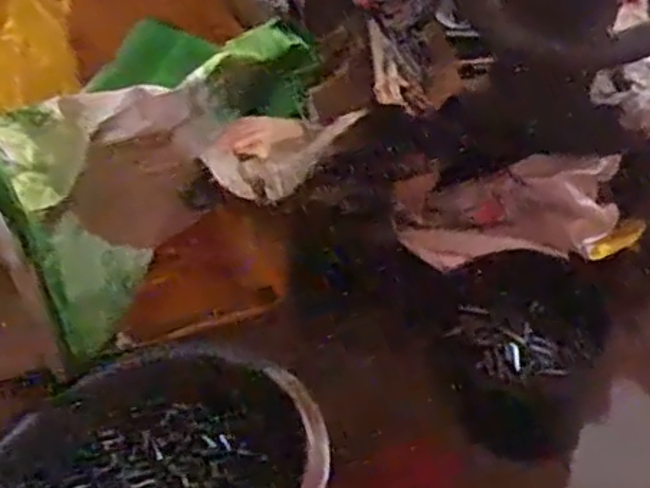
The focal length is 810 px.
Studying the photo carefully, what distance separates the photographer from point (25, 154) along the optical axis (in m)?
0.92

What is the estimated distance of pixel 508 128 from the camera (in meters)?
1.02

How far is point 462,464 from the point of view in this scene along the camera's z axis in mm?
1114

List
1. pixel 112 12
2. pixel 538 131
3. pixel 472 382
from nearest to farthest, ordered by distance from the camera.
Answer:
pixel 538 131 → pixel 472 382 → pixel 112 12

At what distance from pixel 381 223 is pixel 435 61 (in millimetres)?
231

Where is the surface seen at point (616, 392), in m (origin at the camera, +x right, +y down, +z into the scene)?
(0.409, 0.208, 1.129)

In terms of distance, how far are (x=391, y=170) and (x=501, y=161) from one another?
0.14 metres

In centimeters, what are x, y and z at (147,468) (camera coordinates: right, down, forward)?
(-21.1, 26.7, 97.1)

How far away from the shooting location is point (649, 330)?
1103 mm

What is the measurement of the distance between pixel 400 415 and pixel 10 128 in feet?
2.08

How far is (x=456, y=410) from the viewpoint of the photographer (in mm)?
1126

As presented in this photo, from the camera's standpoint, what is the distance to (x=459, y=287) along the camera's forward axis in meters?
1.11

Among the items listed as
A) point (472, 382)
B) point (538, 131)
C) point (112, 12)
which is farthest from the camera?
point (112, 12)

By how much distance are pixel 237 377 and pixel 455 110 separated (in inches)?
16.79

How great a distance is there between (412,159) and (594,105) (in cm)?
23.4

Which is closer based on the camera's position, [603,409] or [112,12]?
[603,409]

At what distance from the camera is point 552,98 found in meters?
0.99

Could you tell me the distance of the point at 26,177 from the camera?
90.7cm

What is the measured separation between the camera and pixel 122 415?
99.0 centimetres

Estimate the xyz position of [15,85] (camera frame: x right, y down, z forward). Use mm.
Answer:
(-499, -255, 1323)

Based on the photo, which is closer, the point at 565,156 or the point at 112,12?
the point at 565,156

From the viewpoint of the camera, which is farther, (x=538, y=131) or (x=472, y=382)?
(x=472, y=382)

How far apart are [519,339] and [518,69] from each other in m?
0.36
